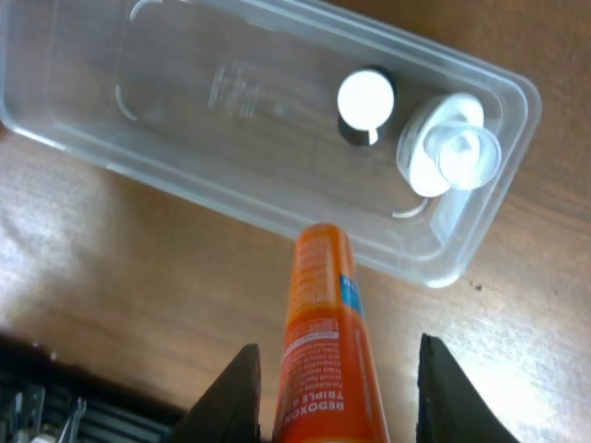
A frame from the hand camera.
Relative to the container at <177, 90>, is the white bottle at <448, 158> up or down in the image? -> Down.
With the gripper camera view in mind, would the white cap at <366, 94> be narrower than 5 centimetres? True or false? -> True.
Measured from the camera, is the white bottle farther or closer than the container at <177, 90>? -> Closer.
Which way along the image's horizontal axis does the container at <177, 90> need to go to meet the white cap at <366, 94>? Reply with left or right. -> Right.
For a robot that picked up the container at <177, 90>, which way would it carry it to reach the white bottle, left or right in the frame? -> Right.
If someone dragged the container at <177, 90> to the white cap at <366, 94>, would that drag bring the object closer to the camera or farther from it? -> Closer.
